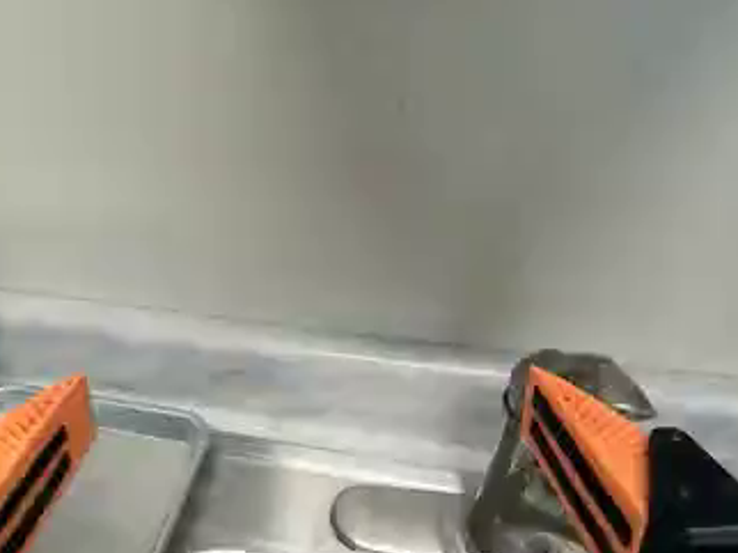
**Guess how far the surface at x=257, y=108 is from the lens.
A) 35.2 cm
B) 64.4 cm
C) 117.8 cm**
A

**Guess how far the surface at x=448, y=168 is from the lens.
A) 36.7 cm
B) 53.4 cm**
A

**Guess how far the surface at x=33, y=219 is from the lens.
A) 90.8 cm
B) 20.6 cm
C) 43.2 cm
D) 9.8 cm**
C

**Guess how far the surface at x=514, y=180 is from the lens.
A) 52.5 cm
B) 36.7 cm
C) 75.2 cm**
B

